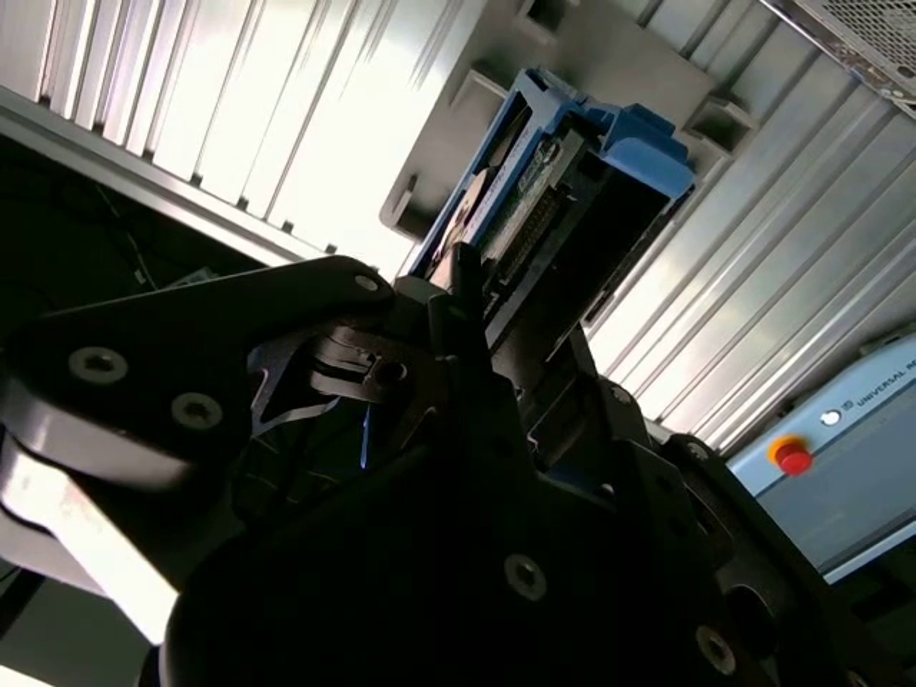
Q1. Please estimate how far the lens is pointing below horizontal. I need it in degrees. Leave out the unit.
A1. 60

